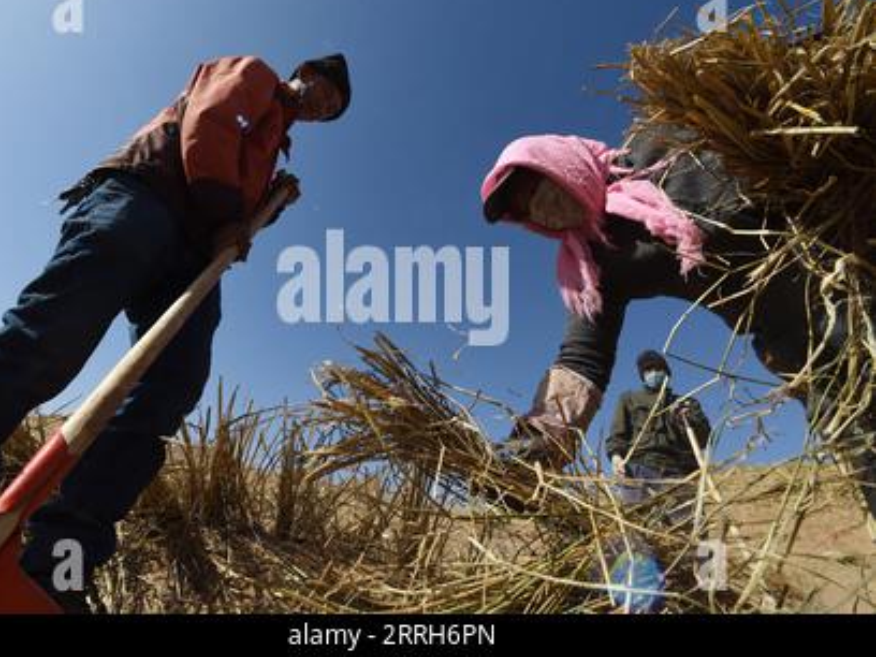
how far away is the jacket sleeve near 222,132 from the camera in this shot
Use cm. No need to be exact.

240cm, roughly.

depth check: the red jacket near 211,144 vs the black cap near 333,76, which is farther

Probably the black cap.

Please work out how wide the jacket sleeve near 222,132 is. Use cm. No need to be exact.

Close to 15cm.

